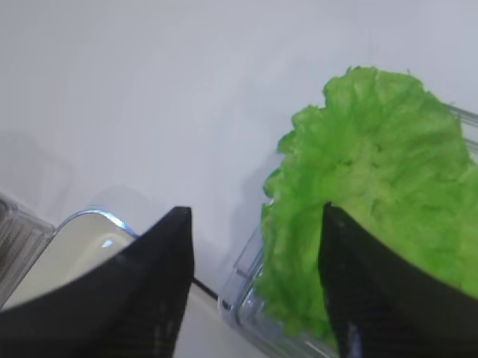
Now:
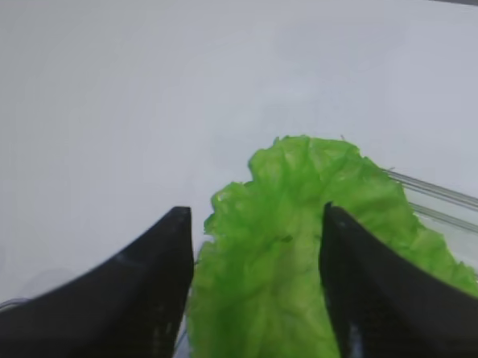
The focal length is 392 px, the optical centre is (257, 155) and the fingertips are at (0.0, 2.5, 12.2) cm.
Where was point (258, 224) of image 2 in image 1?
[328, 146]
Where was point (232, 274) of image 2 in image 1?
[303, 187]
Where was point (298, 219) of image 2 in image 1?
[359, 145]
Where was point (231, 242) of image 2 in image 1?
[306, 159]
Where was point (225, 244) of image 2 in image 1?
[301, 159]
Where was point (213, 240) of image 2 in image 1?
[294, 154]
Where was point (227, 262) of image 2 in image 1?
[301, 175]
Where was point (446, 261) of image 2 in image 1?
out of view
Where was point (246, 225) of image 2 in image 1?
[318, 145]
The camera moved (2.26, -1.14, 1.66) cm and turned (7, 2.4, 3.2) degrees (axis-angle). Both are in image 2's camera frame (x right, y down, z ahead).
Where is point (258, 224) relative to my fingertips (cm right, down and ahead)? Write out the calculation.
Match in image 1: (328, 146)
Lens distortion: small
With the camera's turn undone = (328, 146) rotated by (-7, -2.4, -3.2) degrees = (312, 190)
Parallax in x = 312 - 258 = 54 px
Pixels from centre = 312 - 257 = 55 px
Depth = (focal length * move right - pixels from centre * move ahead) / parallax = (392 * 2.26 - 55 * 1.66) / 54 = (885.92 - 91.3) / 54 = 794.62 / 54 = 14.7 cm
Right of the camera = (x - centre x) * depth / focal length = (258 - 257) * 14.7 / 392 = 0.0 cm
Down from the camera = (y - centre y) * depth / focal length = (224 - 155) * 14.7 / 392 = 2.6 cm
Offset = (right, down, depth) - fingertips = (0.0, 2.6, 14.7) - (0.0, 2.5, 12.2) = (0.0, 0.1, 2.5) cm
Between the fingers? no
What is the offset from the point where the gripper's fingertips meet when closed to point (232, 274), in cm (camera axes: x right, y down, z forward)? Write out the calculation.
Match in image 1: (303, 187)
Lens distortion: small
With the camera's turn undone = (303, 187) rotated by (-7, -2.4, -3.2) degrees = (290, 233)
Parallax in x = 290 - 232 = 58 px
Pixels from centre = 290 - 257 = 33 px
Depth = (focal length * move right - pixels from centre * move ahead) / parallax = (392 * 2.26 - 33 * 1.66) / 58 = (885.92 - 54.78) / 58 = 831.14 / 58 = 14.3 cm
Right of the camera = (x - centre x) * depth / focal length = (232 - 257) * 14.3 / 392 = -0.9 cm
Down from the camera = (y - centre y) * depth / focal length = (274 - 155) * 14.3 / 392 = 4.3 cm
Offset = (right, down, depth) - fingertips = (-0.9, 4.3, 14.3) - (0.0, 2.5, 12.2) = (-0.9, 1.8, 2.1) cm
Between the fingers? no
